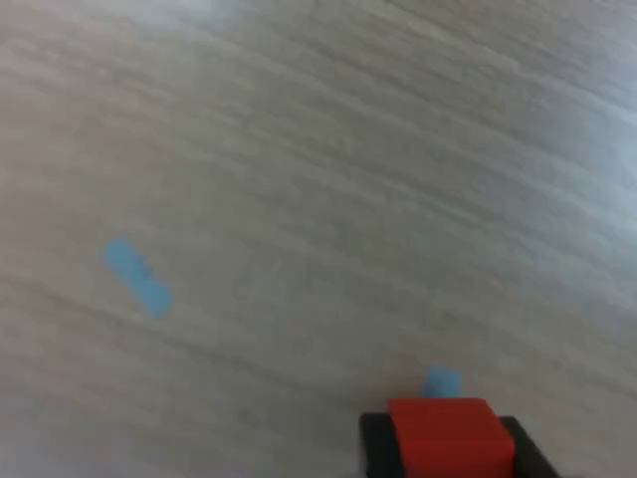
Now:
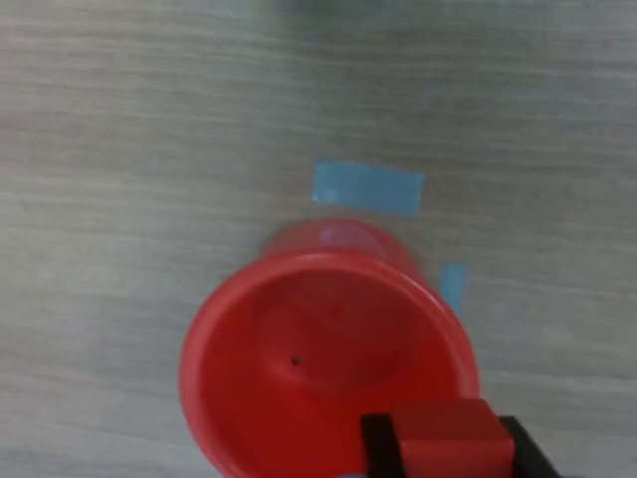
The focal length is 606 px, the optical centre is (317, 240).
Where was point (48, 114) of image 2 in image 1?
out of view
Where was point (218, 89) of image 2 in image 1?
out of view
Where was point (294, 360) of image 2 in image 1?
out of view
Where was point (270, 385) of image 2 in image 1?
out of view
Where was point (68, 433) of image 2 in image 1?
out of view
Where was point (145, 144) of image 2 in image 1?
out of view
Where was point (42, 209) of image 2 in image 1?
out of view
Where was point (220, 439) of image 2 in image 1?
out of view
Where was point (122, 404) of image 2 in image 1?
out of view
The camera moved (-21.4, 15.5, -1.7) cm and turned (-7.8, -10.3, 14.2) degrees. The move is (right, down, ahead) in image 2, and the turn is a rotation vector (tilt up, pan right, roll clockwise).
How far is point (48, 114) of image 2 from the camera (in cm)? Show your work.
Same point in image 1: out of view, so can't triangulate
Depth ≈ 24.8 cm
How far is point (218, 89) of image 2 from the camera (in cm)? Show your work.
Same point in image 1: out of view, so can't triangulate
Depth ≈ 24.0 cm
